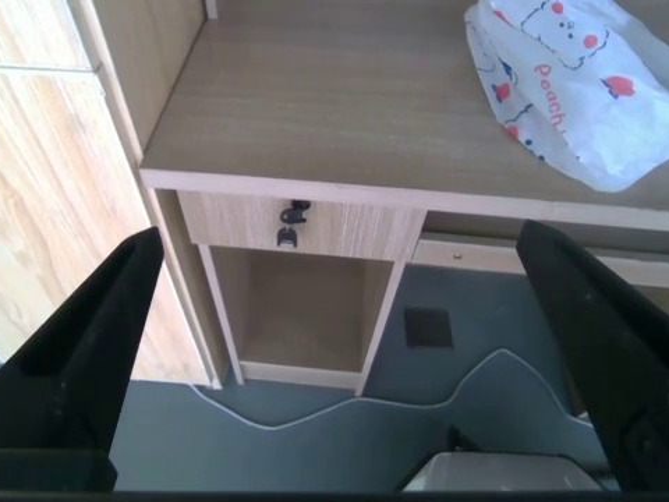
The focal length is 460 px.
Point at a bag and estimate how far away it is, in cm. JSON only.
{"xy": [604, 91], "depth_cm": 43.3}
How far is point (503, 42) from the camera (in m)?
0.506
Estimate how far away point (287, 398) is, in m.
1.086
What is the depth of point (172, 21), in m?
0.547
